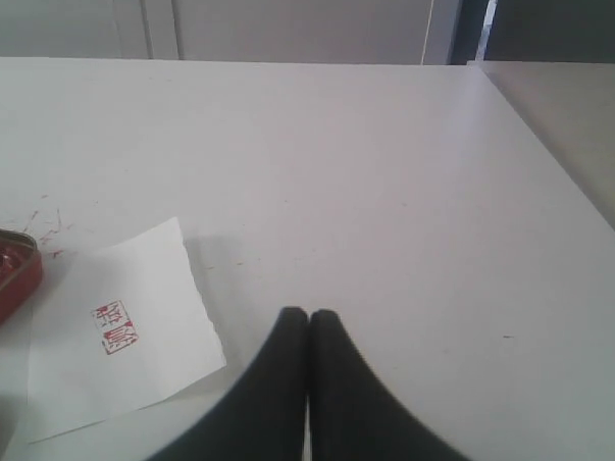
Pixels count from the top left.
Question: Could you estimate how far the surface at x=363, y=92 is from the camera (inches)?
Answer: It's about 24.4 inches away.

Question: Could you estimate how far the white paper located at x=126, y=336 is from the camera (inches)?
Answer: It's about 12.9 inches away.

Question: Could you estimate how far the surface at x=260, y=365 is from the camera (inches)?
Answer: It's about 3.5 inches away.

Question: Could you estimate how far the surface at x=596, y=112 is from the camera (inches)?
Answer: It's about 23.0 inches away.

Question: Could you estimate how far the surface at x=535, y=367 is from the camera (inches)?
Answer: It's about 12.2 inches away.

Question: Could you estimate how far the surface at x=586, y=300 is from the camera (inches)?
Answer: It's about 13.9 inches away.

